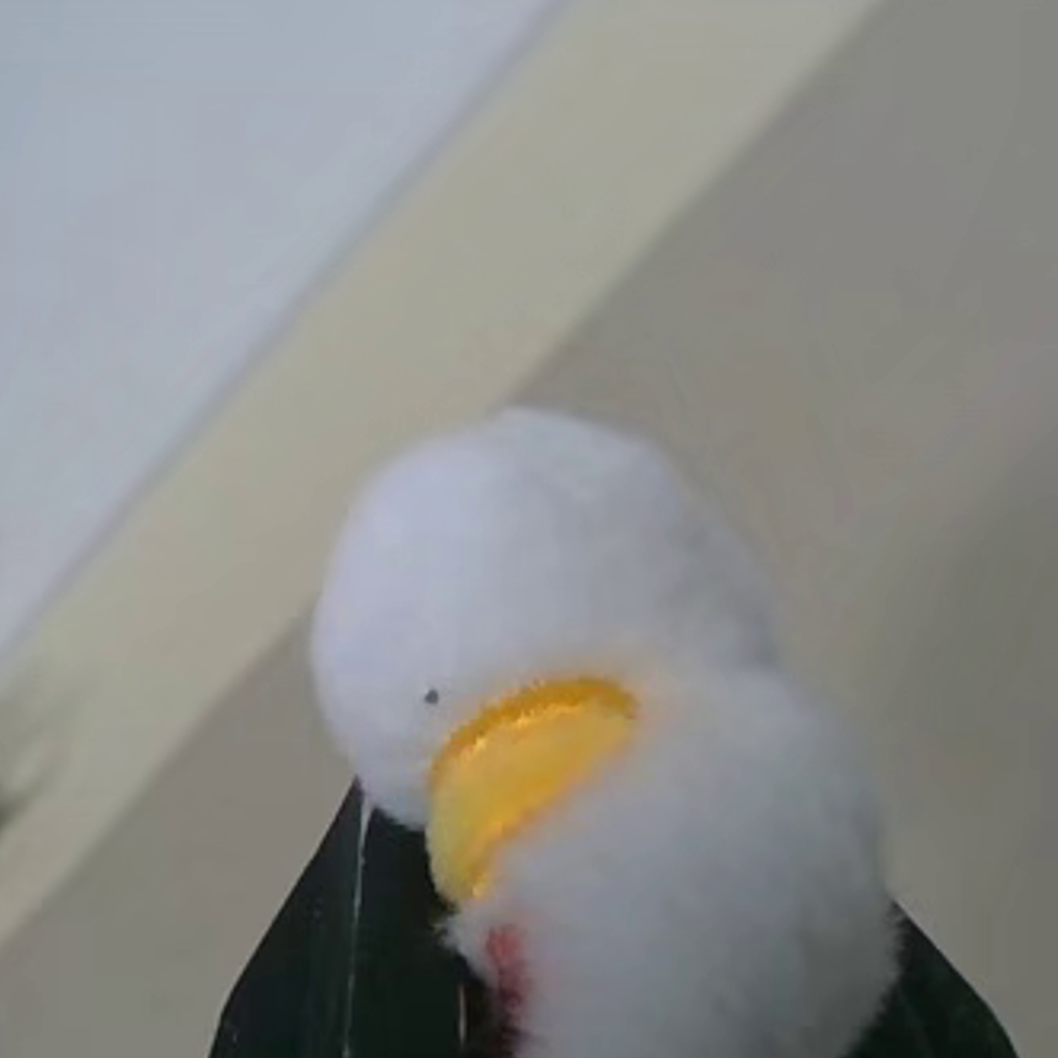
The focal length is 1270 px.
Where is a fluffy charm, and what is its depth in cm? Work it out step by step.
Position in the image: (554, 685)
Endpoints: (463, 952), (876, 838)
Span in the image = √((876 - 463)² + (952 - 838)²) = 428 px
Physical span ≈ 2.3 cm
Distance from the camera = focal length × physical span / span in the image = 1270 × 2.3 / 428 = 6.8 cm
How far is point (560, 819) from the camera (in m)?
0.063
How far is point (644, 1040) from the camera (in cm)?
5.9
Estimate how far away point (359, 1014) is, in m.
0.062
